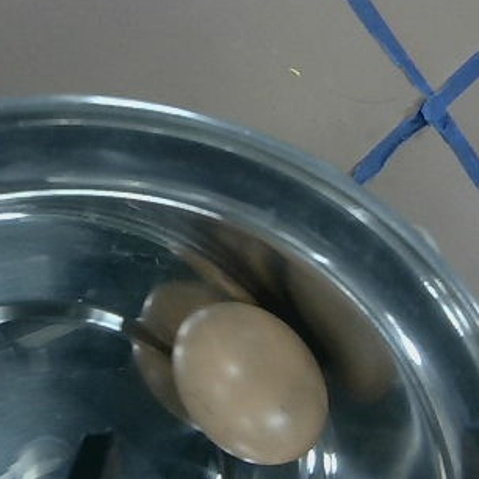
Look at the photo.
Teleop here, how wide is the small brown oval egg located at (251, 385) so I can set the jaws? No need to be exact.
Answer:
The small brown oval egg located at (251, 385) measures 6 cm across.
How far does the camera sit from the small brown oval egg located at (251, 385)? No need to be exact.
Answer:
The small brown oval egg located at (251, 385) is at a depth of 22 cm.
